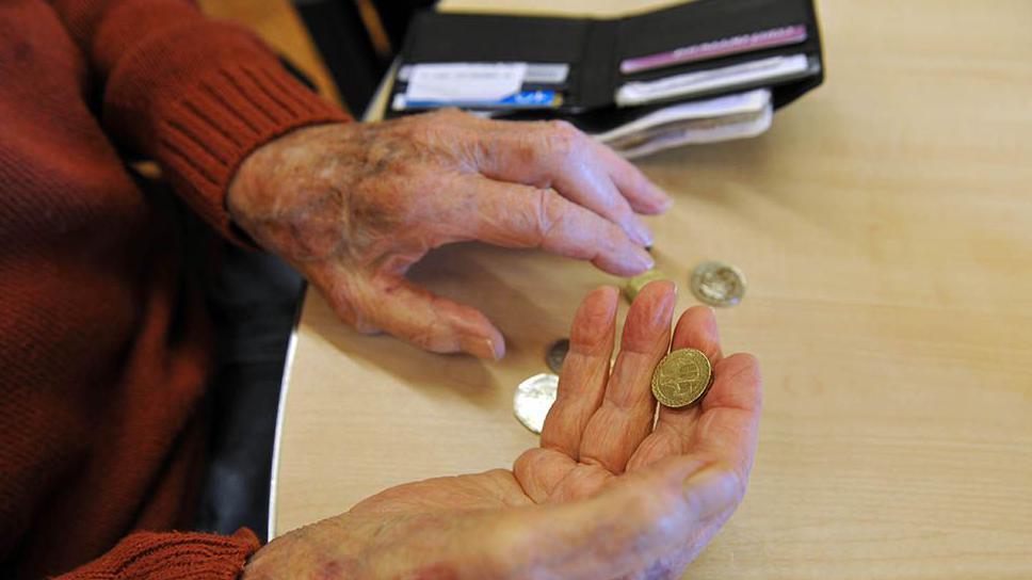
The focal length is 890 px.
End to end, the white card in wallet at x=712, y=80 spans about 8.4 centimeters.
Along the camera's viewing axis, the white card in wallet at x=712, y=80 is 38.3 centimeters out.
